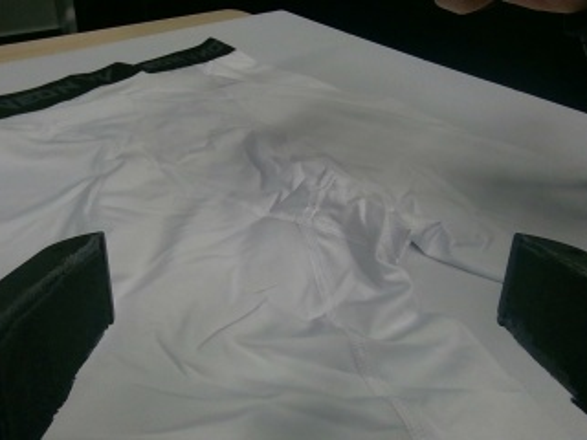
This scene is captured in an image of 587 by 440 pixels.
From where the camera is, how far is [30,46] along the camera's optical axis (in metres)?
0.432

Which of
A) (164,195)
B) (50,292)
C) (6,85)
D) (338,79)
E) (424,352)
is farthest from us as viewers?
(338,79)

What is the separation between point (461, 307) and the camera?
8.54 inches

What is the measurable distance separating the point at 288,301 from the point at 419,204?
134mm

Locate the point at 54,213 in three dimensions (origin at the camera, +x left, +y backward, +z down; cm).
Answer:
(13.2, -20.9, -0.4)

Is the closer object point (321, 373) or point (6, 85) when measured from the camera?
point (321, 373)

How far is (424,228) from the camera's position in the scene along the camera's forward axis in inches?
9.93

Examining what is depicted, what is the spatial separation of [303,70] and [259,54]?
6.2cm

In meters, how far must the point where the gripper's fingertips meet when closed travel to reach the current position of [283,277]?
0.097

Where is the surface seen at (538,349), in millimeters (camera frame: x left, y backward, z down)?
(-46, -78, 25)

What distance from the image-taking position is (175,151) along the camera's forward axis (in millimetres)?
276

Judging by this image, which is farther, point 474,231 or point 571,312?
point 474,231

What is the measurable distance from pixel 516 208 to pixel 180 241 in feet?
0.801

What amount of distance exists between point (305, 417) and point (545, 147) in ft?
1.231

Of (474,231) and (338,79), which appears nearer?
(474,231)

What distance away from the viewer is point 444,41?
595 millimetres

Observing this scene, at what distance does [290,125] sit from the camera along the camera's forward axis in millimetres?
338

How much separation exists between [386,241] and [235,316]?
9.5 centimetres

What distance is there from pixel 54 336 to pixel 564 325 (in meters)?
0.089

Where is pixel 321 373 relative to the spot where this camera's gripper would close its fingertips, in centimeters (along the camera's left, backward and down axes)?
(-0.9, -5.6, 5.8)

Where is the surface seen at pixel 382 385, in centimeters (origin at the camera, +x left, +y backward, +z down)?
(-3.7, -16.9, 7.0)

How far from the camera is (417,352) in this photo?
0.183m

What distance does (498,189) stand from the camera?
321 millimetres

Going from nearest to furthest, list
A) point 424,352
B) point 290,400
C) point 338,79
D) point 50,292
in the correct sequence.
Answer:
point 50,292 → point 290,400 → point 424,352 → point 338,79

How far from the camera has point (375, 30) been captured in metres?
0.647

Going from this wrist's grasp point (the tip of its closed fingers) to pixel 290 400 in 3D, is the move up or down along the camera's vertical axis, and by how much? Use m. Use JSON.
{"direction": "down", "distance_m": 0.065}

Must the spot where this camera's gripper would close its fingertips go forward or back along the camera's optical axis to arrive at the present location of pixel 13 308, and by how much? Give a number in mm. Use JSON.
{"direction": "back", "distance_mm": 56}
